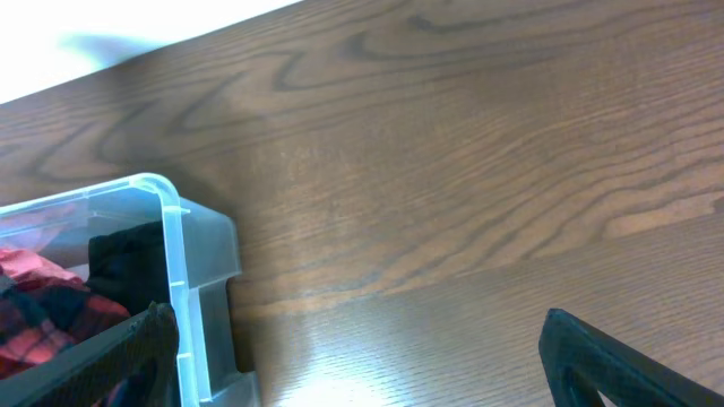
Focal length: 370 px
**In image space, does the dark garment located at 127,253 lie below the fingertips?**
no

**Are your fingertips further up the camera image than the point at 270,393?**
yes

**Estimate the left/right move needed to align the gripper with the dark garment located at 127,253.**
left: 23.5 cm

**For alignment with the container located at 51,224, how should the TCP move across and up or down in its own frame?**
left: 27.0 cm, down: 7.9 cm

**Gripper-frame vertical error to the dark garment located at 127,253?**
down: 12.9 cm

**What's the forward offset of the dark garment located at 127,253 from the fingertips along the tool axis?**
23.9 cm

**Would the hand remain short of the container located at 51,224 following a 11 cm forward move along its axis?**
yes

